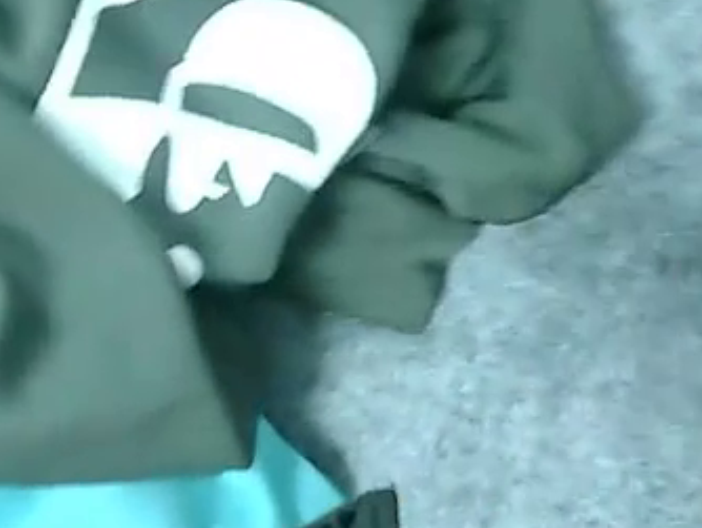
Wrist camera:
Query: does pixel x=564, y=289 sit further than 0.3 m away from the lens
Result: Nope
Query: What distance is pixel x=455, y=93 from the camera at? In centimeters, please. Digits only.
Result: 21.4
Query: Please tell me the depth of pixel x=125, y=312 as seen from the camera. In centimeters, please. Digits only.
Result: 18.2
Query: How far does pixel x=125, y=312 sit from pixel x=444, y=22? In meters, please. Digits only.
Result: 0.095
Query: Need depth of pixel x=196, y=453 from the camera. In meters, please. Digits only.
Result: 0.188
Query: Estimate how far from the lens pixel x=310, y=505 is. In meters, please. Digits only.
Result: 0.213
